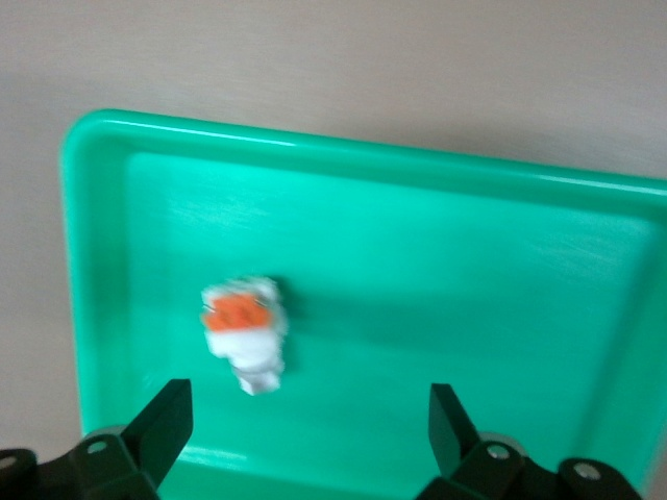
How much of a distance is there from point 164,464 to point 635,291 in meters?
0.245

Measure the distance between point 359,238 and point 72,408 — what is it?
0.760 ft

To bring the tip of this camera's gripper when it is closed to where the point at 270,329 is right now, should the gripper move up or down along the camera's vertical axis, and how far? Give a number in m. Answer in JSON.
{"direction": "up", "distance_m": 0.022}

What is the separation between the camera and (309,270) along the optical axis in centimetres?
23.5

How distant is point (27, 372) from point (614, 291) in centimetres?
37.1

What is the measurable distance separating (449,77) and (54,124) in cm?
21.3

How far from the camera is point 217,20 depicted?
0.653 feet

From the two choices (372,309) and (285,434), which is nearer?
(372,309)

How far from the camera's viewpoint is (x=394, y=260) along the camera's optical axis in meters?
0.229

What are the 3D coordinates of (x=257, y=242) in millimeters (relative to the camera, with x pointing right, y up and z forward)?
(-45, 7, 232)

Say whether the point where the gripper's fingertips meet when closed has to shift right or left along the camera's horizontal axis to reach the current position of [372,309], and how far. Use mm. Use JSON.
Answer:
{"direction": "right", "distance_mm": 31}

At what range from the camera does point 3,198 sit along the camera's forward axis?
235 mm

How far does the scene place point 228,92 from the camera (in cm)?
20.9

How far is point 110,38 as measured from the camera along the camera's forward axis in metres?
0.205

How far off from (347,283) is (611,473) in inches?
6.14

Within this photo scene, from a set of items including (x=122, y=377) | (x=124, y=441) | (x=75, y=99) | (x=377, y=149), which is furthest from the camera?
(x=122, y=377)

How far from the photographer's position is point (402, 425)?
26.0cm

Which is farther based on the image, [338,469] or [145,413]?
[338,469]

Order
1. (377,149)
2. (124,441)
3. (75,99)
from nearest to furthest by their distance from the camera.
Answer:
(124,441)
(377,149)
(75,99)

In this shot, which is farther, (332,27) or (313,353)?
(313,353)

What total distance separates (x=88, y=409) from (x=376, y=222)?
209mm

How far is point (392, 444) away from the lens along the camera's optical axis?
0.265 meters

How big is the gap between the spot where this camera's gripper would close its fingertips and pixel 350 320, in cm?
8.3

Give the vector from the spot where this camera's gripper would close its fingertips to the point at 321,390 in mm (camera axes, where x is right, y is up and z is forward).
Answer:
(1, -24, 93)

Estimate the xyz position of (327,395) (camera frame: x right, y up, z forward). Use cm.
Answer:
(-0.6, -9.0, 25.8)

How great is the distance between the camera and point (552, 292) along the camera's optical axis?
0.746 feet

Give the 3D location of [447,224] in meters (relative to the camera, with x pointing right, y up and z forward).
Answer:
(0.061, 0.016, 0.221)
